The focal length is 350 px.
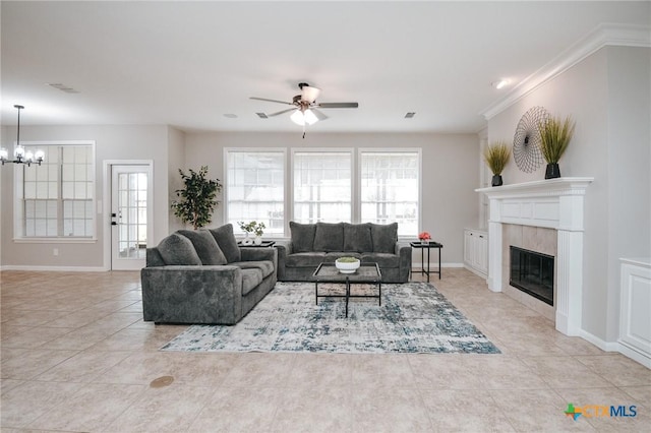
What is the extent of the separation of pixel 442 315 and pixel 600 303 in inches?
56.5

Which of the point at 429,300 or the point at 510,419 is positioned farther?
the point at 429,300

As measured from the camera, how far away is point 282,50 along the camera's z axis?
3.38 m

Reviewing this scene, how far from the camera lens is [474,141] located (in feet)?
23.3

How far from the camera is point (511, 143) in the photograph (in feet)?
15.7

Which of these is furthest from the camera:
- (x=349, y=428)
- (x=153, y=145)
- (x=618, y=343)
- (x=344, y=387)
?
(x=153, y=145)

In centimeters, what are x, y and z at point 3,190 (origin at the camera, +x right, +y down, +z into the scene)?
(-630, -51, 677)

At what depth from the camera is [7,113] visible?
5.79 m

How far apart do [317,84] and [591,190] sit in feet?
10.3

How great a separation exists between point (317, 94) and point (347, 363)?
123 inches

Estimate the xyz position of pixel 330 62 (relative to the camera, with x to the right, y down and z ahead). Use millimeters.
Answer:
(48, -1633, 3670)

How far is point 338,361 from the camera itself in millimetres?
2766

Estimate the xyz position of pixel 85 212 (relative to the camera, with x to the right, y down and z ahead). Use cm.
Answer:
(-470, -7, 680)

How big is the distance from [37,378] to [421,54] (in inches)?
167

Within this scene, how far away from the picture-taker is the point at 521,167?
4449 mm

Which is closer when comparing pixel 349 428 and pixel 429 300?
pixel 349 428

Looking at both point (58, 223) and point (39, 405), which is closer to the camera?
point (39, 405)

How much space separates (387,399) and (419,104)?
4.20 metres

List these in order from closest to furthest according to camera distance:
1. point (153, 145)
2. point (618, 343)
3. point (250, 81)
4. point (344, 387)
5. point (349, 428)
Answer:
point (349, 428), point (344, 387), point (618, 343), point (250, 81), point (153, 145)

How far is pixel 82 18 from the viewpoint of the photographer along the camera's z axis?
2.86m

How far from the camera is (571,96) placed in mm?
3486

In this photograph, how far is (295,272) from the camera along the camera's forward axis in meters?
5.74

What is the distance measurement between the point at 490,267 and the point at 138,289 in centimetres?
529
